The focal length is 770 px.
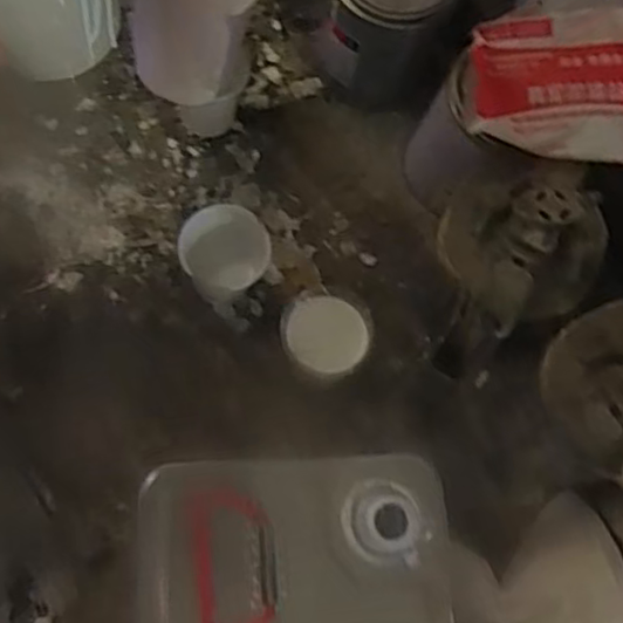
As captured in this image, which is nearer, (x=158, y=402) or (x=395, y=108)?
(x=158, y=402)

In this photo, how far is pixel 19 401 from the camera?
2.003ft

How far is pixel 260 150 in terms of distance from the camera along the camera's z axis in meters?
0.681

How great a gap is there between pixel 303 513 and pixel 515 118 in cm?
28.7

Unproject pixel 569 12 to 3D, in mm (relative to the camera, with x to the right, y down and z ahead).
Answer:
(164, -191, 484)

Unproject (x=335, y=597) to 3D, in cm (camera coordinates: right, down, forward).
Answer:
(1.2, 16.0, 45.7)

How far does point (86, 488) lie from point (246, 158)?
0.307m

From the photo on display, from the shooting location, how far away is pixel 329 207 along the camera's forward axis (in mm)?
681

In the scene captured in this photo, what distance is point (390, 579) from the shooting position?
461 mm

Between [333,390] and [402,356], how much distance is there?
7.0 cm

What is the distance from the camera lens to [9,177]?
0.656 m

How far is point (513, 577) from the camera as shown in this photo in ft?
1.938

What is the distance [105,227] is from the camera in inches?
25.67

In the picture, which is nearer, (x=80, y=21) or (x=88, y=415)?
(x=80, y=21)

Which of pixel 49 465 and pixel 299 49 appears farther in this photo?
pixel 299 49

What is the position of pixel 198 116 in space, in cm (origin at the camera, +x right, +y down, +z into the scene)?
(-10.4, -17.9, 68.1)

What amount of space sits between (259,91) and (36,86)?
0.675 feet

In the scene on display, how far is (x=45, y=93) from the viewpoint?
26.68 inches

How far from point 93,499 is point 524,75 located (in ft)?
1.442

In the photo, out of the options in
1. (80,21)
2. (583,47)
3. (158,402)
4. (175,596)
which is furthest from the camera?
(158,402)

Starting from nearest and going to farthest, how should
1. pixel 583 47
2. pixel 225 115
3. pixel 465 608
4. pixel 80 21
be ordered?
pixel 80 21 < pixel 583 47 < pixel 465 608 < pixel 225 115

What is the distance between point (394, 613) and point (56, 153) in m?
0.464

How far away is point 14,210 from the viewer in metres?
0.650
